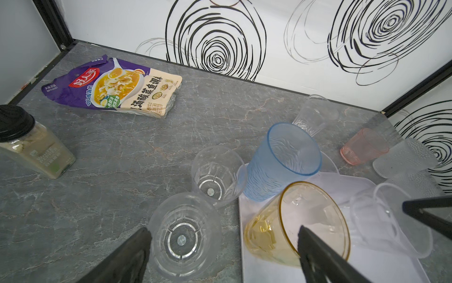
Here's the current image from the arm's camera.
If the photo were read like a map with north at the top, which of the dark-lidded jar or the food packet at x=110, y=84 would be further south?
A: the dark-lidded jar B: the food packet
A: the dark-lidded jar

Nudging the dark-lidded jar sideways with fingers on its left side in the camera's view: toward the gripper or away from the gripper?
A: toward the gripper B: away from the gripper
A: toward the gripper

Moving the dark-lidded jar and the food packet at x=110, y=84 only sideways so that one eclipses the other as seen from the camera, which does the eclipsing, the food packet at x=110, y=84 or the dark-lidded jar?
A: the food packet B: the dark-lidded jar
B: the dark-lidded jar

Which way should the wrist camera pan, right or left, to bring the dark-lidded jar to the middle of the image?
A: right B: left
B: left

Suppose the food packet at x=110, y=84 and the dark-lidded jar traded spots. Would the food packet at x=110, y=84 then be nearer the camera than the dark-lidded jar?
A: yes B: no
A: yes

